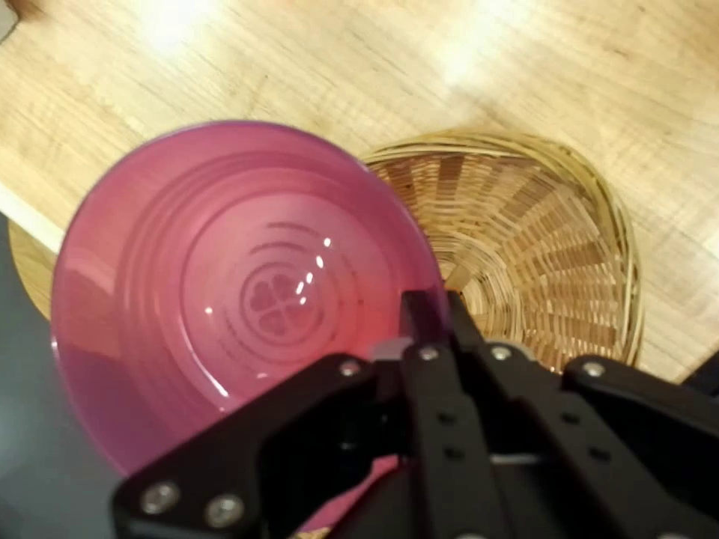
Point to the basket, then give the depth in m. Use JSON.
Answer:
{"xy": [558, 263], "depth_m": 0.245}

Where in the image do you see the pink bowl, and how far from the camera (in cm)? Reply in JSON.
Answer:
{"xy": [245, 218], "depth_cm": 18.2}

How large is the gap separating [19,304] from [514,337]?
190.5cm

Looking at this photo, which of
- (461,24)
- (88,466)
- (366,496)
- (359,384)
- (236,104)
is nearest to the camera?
(366,496)

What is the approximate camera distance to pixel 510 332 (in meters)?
0.28

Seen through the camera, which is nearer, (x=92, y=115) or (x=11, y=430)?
(x=92, y=115)

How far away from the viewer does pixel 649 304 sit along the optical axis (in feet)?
0.90

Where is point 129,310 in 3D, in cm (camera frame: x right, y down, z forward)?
(-7.9, 1.4, 18.6)

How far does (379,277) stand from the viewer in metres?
0.19

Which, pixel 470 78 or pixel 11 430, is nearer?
pixel 470 78

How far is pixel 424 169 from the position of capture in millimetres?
231

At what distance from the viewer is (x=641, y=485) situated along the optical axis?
80 mm

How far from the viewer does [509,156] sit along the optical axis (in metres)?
0.20

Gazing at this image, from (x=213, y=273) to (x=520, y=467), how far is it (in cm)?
12.6

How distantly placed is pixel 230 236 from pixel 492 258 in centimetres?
14.2

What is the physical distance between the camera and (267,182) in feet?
0.58

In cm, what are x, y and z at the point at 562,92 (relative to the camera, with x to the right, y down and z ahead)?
(9.3, -8.2, 25.8)

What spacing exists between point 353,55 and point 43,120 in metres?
0.20

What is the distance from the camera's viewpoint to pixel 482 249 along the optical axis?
0.28 metres
